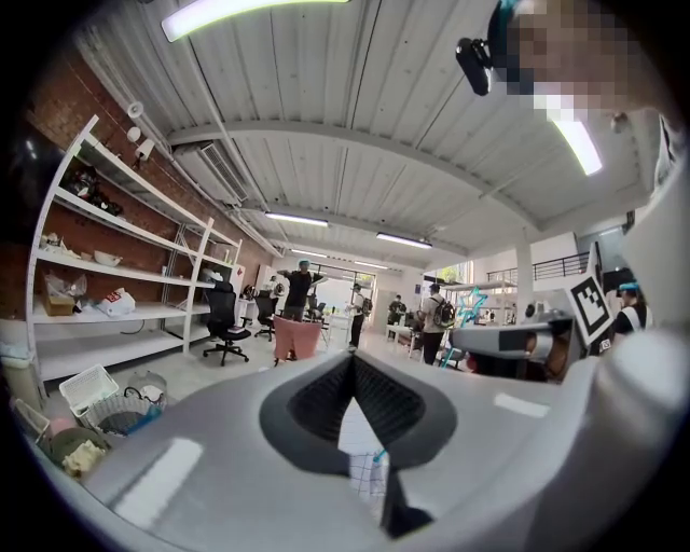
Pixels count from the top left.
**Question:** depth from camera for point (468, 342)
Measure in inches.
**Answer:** 5.2 inches

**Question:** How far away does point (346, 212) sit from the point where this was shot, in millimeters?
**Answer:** 3086 millimeters

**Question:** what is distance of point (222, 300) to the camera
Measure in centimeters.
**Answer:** 215.8 centimeters

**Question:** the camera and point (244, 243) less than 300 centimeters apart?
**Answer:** no

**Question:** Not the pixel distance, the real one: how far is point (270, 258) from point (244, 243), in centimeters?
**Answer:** 135.2 centimeters

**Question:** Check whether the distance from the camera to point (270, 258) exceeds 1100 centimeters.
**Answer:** no

